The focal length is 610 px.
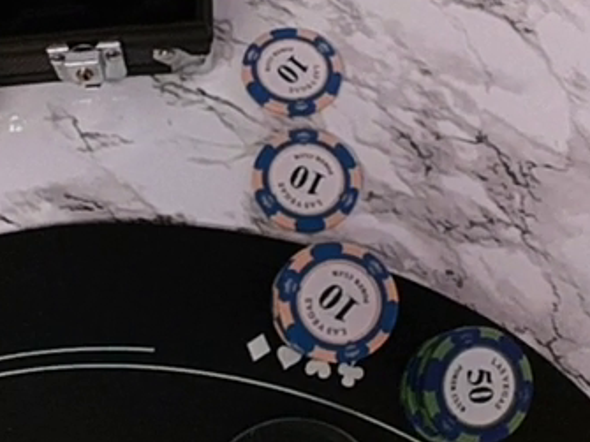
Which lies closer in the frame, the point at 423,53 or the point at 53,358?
the point at 53,358

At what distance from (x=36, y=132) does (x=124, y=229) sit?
0.181 feet

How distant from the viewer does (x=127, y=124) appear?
0.225m

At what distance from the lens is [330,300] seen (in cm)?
19.8

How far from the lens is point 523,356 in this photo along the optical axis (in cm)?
19.6

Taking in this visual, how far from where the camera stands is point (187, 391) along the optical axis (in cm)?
19.7

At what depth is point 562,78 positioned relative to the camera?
25.7 centimetres

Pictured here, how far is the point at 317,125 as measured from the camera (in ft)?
0.770

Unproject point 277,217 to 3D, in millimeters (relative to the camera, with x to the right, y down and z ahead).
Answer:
(-6, -1, 218)

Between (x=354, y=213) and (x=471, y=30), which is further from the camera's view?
(x=471, y=30)

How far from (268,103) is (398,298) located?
8.9 centimetres

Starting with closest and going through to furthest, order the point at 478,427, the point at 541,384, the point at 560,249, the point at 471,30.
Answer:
the point at 478,427
the point at 541,384
the point at 560,249
the point at 471,30

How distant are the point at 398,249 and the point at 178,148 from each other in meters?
0.090

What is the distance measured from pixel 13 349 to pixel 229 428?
0.263 ft

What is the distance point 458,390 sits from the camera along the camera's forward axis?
190 mm

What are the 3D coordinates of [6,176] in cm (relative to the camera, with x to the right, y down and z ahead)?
(-10.9, -1.7, 21.3)

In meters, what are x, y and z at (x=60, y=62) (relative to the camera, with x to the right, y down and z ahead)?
(-0.085, -0.058, 0.205)

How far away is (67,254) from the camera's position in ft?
0.674

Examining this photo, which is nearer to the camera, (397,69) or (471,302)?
(471,302)

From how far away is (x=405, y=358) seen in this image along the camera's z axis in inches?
8.19

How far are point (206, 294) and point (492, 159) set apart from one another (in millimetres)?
126

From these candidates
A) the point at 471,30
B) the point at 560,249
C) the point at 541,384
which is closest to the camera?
the point at 541,384
